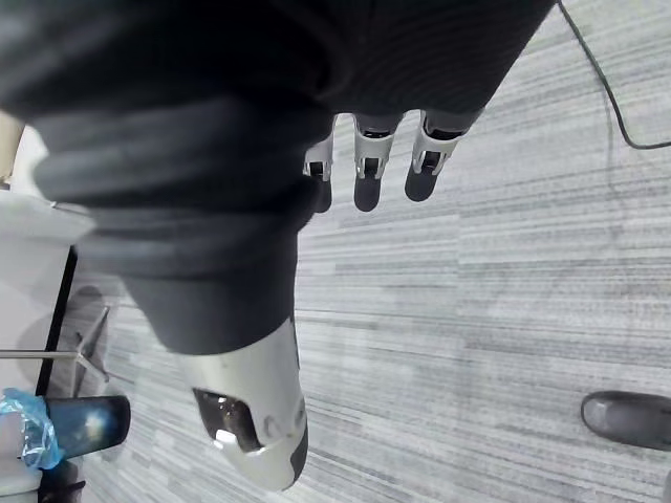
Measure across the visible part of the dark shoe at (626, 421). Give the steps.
Physical size ≈ 7.0 cm
Opposite edges: (624, 444), (629, 393)
Size in the image = √((629 − 624)² + (444 − 393)²) = 51 px
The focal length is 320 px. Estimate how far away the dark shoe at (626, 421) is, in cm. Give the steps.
Depth = focal length × physical size ÷ size in the image = 320 × 7.0 ÷ 51 = 43.9 cm
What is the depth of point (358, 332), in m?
0.702
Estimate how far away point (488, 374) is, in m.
0.540
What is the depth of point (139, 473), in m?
1.115
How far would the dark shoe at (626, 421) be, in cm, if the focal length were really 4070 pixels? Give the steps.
Depth = focal length × physical size ÷ size in the image = 4070 × 7.0 ÷ 51 = 558.6 cm
